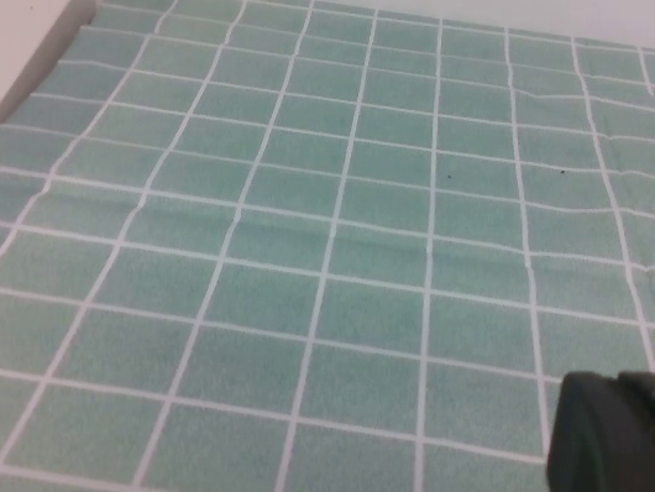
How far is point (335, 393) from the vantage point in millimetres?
328

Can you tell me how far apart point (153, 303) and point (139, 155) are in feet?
0.42

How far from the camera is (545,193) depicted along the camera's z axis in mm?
448

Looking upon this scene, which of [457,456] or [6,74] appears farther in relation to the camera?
[6,74]

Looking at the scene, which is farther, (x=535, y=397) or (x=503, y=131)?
(x=503, y=131)

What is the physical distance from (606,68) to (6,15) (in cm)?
45.0

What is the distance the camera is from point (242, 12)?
0.62 meters

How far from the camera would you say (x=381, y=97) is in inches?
20.55

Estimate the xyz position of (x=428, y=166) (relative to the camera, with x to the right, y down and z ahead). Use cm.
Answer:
(6.2, -4.9, 46.2)

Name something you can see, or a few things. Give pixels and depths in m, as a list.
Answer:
- white ledge (0,50): 0.517 m

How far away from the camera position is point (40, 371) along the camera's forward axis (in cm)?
33.0

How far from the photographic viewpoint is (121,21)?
0.60 meters

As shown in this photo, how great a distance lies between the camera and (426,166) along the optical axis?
46.2 cm

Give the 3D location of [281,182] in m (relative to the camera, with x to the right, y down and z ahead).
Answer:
(-0.027, -0.038, 0.441)

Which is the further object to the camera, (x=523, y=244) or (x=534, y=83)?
(x=534, y=83)

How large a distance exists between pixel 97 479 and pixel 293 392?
0.09 meters

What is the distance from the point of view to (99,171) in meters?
0.44

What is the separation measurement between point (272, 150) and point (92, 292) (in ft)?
0.50
